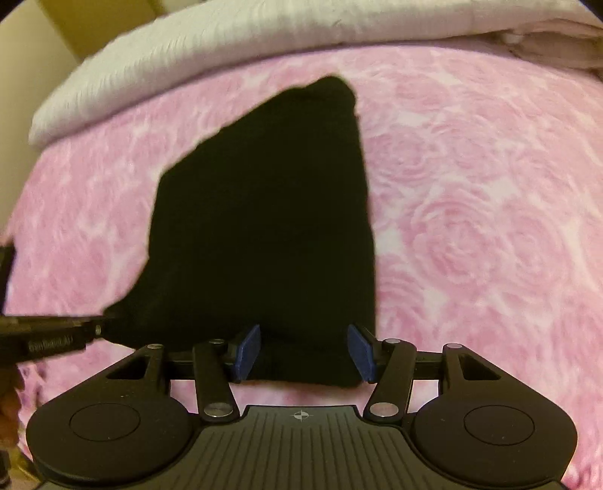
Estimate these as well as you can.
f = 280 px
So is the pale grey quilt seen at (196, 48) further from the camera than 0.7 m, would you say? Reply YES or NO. NO
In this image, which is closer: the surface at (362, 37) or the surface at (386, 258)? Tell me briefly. It's the surface at (386, 258).
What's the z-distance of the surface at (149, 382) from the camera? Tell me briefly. About 0.064 m.
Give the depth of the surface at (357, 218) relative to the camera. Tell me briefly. Somewhere near 0.265 m.
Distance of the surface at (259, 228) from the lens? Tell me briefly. That's 0.262 m.
